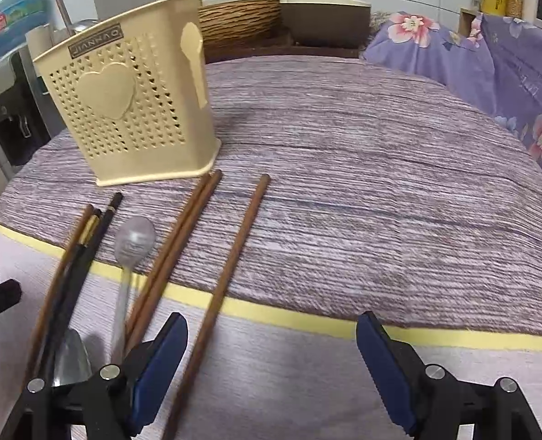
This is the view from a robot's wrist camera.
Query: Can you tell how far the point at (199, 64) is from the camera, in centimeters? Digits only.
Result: 20
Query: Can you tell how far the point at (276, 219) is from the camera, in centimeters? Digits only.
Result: 20
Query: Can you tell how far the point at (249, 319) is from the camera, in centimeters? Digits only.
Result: 15
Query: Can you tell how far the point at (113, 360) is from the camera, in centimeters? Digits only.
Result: 13
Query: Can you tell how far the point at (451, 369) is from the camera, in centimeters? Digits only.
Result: 11
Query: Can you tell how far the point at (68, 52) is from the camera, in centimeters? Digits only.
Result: 14
